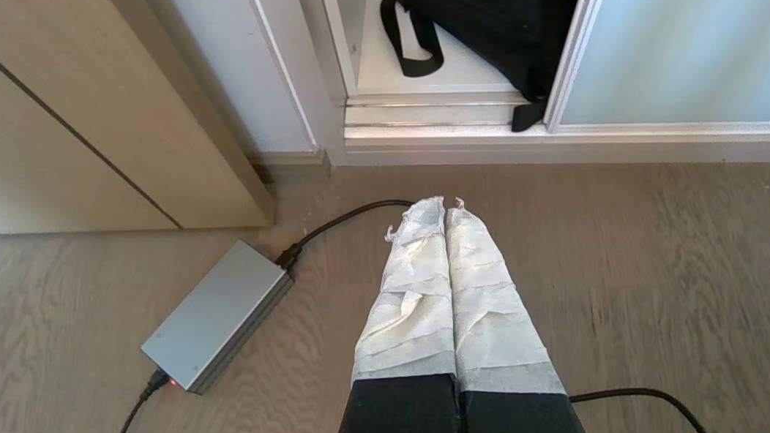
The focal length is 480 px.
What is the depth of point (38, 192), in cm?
69.2
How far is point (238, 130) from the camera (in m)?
0.751
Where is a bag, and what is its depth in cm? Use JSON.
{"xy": [502, 6], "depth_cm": 77.5}
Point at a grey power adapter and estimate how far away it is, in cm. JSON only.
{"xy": [197, 341], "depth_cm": 70.2}
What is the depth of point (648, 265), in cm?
75.2
